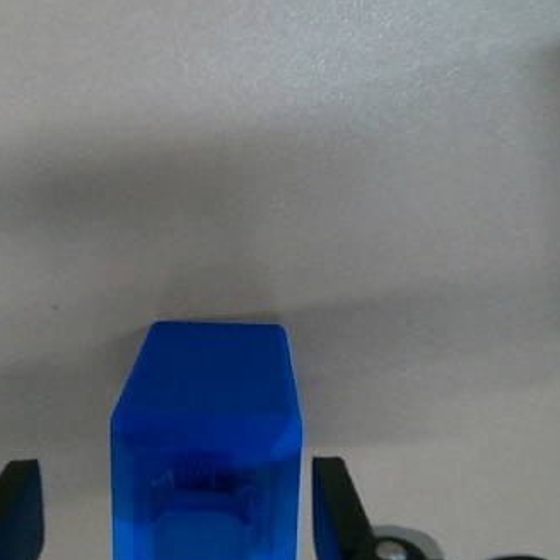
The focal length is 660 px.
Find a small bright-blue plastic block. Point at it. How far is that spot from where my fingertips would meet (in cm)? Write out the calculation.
Where the fingertips would meet: at (181, 469), depth ~ 15.5 cm
Small bright-blue plastic block: at (205, 417), depth ~ 15.2 cm
Forward = object depth - fingertip depth = 15.2 - 15.5 = -0.3 cm
Right of the fingertips ~ 0.6 cm
Down from the fingertips ~ -1.3 cm
Straight-line distance = sqrt(forward**2 + right**2 + down**2) = sqrt((-0.3)**2 + 0.6**2 + (-1.3)**2) = 1.5 cm
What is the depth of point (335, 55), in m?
0.205
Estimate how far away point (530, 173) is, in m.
0.210
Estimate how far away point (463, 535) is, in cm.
23.6
